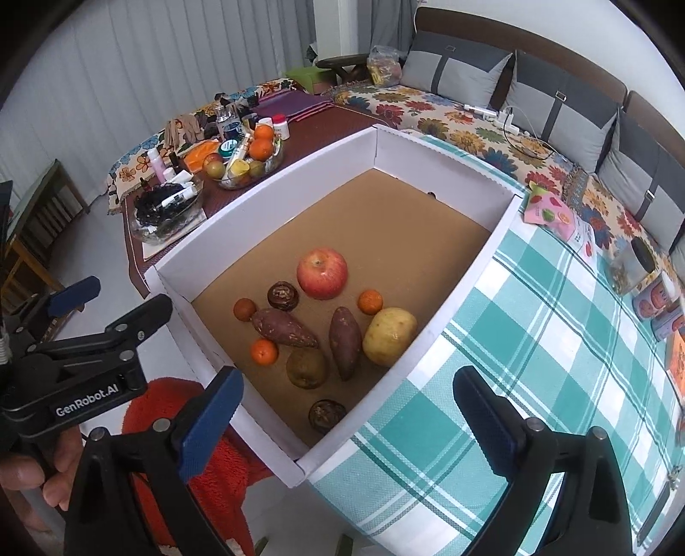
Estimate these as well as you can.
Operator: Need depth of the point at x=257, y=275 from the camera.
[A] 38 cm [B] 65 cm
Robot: [A] 38 cm
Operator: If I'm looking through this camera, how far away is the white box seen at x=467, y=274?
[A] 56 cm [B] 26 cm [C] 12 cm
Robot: [B] 26 cm
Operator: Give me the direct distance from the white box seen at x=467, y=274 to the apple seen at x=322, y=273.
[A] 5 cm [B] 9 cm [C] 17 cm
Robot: [C] 17 cm
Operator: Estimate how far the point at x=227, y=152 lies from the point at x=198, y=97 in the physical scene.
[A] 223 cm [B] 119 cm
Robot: [A] 223 cm
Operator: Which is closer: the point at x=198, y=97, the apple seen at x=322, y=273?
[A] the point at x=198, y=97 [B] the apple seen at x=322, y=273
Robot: [B] the apple seen at x=322, y=273
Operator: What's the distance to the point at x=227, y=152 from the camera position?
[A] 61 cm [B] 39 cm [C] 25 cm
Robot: [A] 61 cm
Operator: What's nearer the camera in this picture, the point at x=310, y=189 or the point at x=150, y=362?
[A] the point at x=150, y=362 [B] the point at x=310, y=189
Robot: [B] the point at x=310, y=189
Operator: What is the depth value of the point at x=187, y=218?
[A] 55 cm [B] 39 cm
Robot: [A] 55 cm
